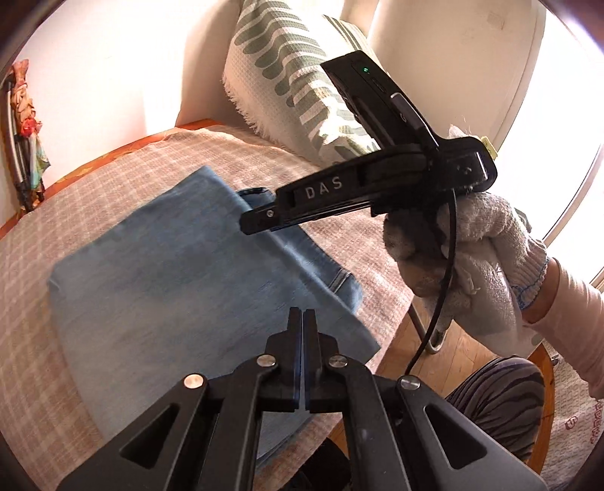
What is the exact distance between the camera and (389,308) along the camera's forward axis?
25.5 centimetres

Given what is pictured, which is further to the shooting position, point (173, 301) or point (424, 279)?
point (173, 301)

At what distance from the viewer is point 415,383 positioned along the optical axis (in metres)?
0.06

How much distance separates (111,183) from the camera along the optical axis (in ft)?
0.98

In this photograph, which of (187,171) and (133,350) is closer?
(133,350)

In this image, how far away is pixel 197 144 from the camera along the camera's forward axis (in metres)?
0.42

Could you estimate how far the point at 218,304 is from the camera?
180 mm

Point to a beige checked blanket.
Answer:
(57, 212)

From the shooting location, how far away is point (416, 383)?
0.06 meters

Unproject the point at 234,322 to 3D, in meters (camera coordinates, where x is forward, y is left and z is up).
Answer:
(0.173, 0.052, -0.054)

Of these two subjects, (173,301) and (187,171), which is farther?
(187,171)

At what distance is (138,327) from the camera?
0.512ft

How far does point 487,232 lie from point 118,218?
0.41m

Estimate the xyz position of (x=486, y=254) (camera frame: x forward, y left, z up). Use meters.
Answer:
(0.118, -0.122, 0.000)

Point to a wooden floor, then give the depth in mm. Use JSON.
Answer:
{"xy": [453, 340], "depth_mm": 700}

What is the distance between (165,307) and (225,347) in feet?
0.21

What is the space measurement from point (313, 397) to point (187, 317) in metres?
0.14

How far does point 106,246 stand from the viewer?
0.599 ft

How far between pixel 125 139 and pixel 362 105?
1.893ft
